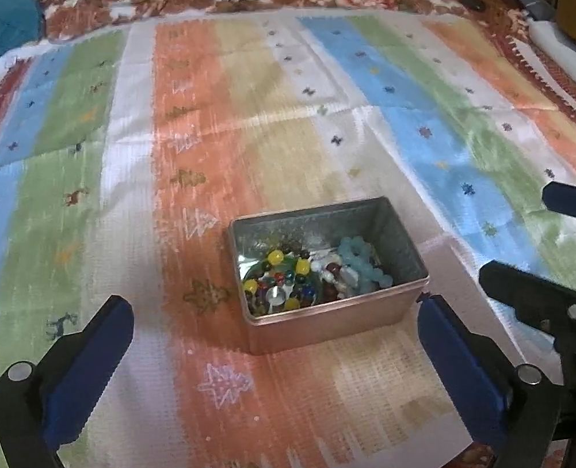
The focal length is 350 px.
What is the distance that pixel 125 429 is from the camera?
216mm

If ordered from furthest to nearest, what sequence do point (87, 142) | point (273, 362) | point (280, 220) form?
point (87, 142), point (280, 220), point (273, 362)

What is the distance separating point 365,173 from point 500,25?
89.1cm

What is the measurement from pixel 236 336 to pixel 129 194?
198 millimetres

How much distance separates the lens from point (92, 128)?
0.419 m

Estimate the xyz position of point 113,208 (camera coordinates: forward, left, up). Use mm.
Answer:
(345, 187, 25)

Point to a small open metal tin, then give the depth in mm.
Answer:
(393, 217), 293 mm

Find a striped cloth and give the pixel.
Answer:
[212, 99]

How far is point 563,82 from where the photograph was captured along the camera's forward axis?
2.221 ft

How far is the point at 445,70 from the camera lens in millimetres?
602

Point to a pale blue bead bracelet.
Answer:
(361, 260)

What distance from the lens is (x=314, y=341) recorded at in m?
0.275

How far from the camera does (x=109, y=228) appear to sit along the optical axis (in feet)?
1.077

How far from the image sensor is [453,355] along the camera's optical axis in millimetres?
87

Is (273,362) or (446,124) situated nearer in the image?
(273,362)

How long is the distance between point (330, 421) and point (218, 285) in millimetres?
150

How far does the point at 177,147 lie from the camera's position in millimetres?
413

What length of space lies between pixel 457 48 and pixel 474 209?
21.02 inches

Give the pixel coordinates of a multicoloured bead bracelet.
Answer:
[278,277]

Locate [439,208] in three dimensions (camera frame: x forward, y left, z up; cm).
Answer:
(37.7, -17.3, 2.7)

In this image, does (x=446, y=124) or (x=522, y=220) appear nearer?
(x=522, y=220)
